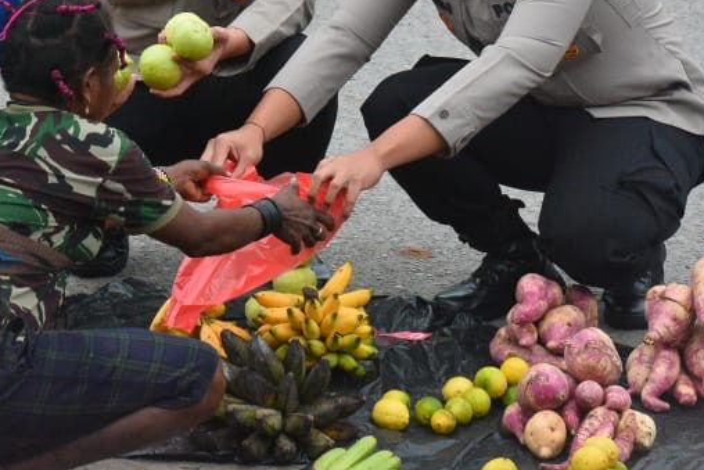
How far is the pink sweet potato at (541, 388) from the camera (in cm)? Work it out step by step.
Endpoints: (516, 388), (574, 388)
Real size ~ 12.4 cm
Size in pixels = 574 - 516 = 58 px
Focal length ~ 1610 px
Distance from the camera = focal length * real size / size in pixels = 1610 * 12.4 / 58 = 344.2 cm
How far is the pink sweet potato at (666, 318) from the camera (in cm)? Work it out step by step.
Endpoints: (669, 283), (669, 346)
Real size ~ 14.2 cm
Size in pixels = 346 - 283 = 63 px
Distance from the camera = focal length * real size / size in pixels = 1610 * 14.2 / 63 = 362.9 cm
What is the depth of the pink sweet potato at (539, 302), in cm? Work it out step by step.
Endpoints: (515, 299), (564, 299)
Real size ~ 11.4 cm
Size in pixels = 564 - 515 = 49 px
Distance from the camera = focal length * real size / size in pixels = 1610 * 11.4 / 49 = 374.6 cm
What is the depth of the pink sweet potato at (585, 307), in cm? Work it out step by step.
Endpoints: (567, 287), (599, 324)
Real size ~ 12.1 cm
Size in pixels = sqrt((599 - 567)**2 + (324 - 287)**2) = 49 px
Distance from the camera = focal length * real size / size in pixels = 1610 * 12.1 / 49 = 397.6 cm
